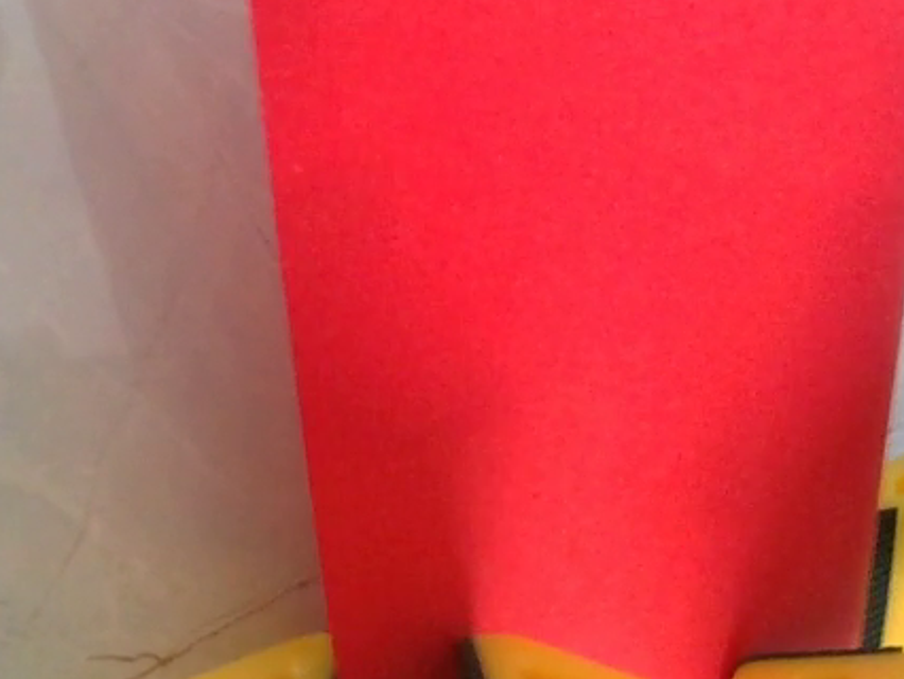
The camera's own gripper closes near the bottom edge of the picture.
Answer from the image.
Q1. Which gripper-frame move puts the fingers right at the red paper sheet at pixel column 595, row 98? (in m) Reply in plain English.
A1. About 0.020 m to the right, 0.058 m up and 0.026 m forward.

